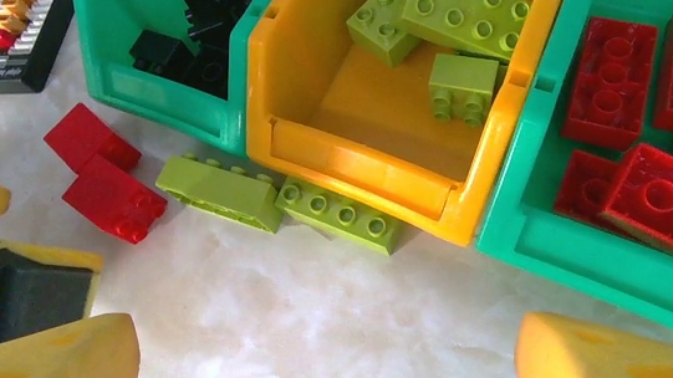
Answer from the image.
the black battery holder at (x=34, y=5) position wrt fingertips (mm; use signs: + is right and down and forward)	[-222, -13, +316]
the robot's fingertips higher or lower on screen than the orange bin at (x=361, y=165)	lower
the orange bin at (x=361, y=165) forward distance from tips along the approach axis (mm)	132
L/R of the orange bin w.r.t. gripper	right
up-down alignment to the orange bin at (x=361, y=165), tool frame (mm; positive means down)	+31
